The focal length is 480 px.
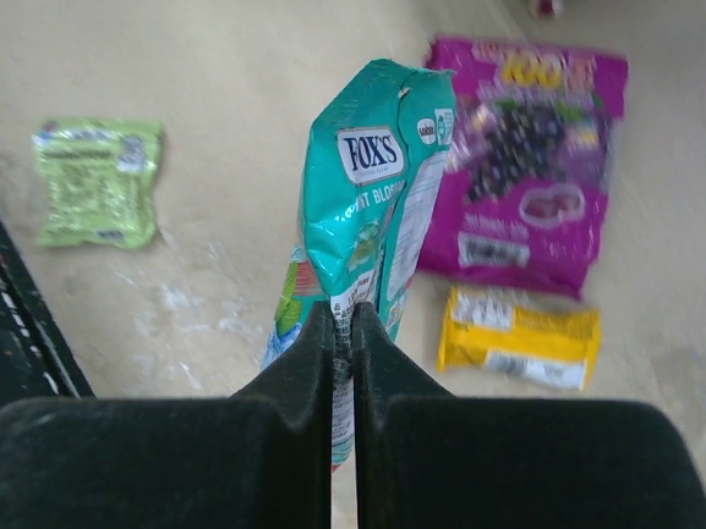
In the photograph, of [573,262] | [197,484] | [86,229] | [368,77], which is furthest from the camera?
[86,229]

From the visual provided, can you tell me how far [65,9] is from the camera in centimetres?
35.9

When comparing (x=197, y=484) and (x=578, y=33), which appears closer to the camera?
(x=197, y=484)

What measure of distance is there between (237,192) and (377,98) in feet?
0.79

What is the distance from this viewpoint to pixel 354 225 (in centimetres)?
12.5

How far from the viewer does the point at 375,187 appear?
0.13m

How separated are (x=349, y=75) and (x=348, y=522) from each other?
0.33 meters

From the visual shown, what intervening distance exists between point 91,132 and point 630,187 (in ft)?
1.35

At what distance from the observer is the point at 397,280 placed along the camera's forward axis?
0.17 meters

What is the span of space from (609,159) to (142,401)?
1.133 feet

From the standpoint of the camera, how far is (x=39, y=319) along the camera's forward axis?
35.7 cm

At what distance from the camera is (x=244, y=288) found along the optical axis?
36.3 centimetres

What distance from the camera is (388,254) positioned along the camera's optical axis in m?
0.16

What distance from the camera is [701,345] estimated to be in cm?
37.3

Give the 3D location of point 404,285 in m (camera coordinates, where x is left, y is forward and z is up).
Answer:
(-0.020, 0.185, -0.008)

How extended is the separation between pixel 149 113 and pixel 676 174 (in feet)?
1.35

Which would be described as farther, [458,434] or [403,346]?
[403,346]

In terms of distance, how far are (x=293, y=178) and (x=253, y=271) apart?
0.08 m

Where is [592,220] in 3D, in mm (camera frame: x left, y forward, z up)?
(-156, 313, 29)

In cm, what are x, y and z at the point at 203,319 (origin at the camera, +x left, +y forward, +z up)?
(11.3, 36.2, -4.1)

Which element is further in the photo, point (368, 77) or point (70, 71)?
point (70, 71)

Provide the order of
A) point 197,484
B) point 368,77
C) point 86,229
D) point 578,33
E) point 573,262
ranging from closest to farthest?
point 197,484
point 368,77
point 573,262
point 86,229
point 578,33

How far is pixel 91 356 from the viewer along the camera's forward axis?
14.12 inches
